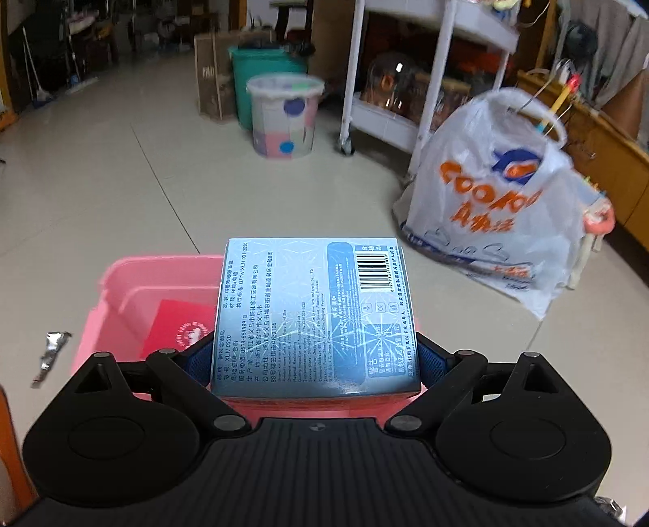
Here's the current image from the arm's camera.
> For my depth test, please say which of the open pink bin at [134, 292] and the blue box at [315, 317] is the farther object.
the open pink bin
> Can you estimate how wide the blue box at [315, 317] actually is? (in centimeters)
8.4 centimeters
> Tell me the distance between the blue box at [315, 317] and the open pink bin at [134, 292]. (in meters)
0.227 meters
